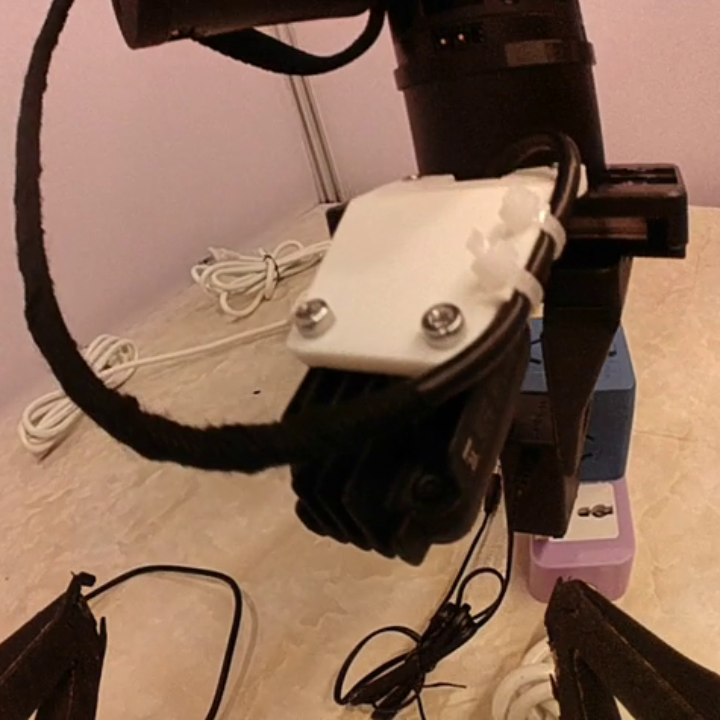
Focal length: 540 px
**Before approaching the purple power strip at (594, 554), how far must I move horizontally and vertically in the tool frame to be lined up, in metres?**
right 0.120 metres, then down 0.077 metres

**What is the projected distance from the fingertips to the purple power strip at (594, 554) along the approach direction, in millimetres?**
~79 millimetres

